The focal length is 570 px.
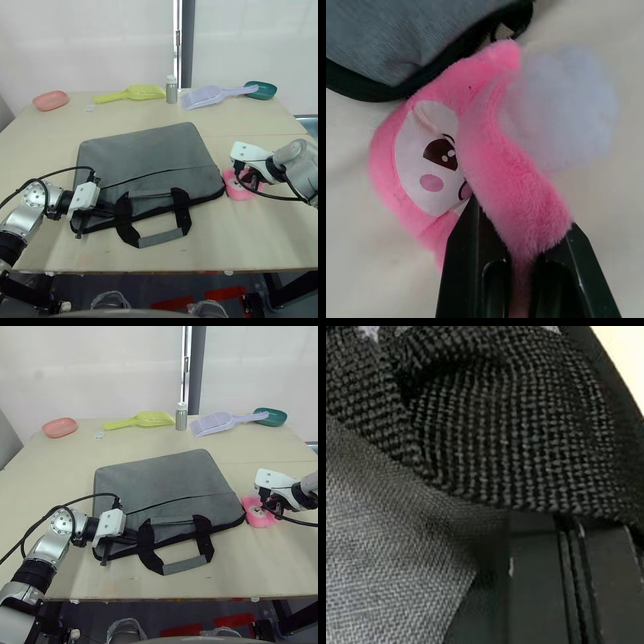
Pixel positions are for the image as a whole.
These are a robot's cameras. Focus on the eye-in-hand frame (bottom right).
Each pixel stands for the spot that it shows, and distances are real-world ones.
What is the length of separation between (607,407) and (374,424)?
0.036 metres

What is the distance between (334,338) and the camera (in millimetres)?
88

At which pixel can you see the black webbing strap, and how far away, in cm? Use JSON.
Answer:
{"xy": [500, 419], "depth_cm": 8.0}

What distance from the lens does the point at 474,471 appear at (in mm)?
76

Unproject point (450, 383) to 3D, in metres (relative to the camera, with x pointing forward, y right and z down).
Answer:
(0.083, -0.005, -0.015)

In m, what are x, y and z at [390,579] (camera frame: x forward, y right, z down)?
(0.090, -0.015, 0.015)

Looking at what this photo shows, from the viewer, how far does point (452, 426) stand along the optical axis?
7.9 cm

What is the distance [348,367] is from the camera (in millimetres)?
82

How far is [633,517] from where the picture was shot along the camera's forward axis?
7.8cm

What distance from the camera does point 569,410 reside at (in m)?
0.083

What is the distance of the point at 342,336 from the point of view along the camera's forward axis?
0.087 meters

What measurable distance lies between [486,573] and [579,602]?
1.5 cm

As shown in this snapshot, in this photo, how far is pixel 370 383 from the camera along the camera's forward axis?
0.080 meters
